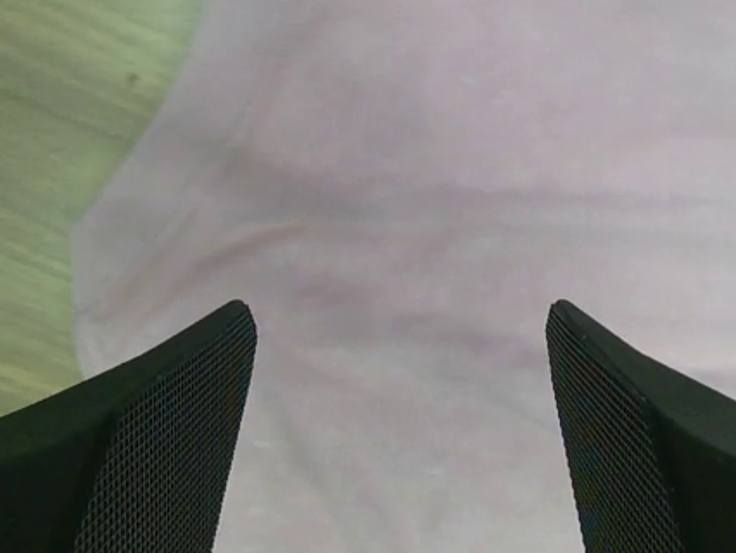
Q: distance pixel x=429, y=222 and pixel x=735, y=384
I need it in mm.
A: They're about 138 mm apart.
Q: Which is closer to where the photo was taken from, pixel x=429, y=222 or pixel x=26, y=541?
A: Pixel x=26, y=541, I think.
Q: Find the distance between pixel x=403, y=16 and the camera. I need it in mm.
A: Close to 209 mm.
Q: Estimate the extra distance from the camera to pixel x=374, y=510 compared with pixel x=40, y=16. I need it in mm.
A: About 52 mm.
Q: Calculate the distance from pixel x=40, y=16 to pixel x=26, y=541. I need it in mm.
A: I get 180 mm.
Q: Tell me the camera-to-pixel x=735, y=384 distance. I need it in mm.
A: It's roughly 253 mm from the lens.
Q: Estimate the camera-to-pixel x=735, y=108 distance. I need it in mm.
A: Pixel x=735, y=108 sits about 224 mm away.
